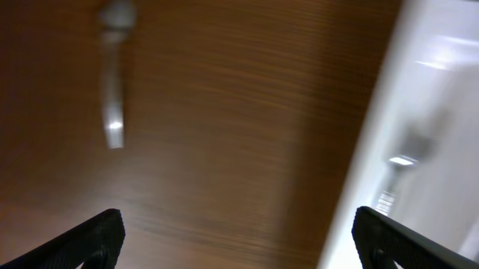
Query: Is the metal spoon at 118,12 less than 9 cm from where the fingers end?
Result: Nope.
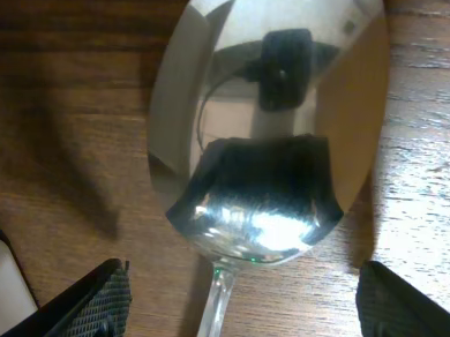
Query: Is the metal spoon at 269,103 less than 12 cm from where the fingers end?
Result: Yep.
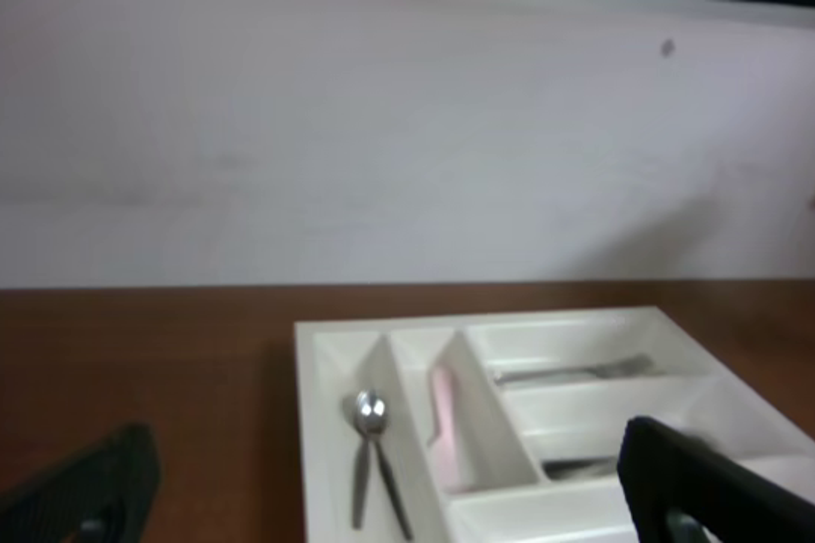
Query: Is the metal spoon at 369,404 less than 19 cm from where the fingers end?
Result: Nope.
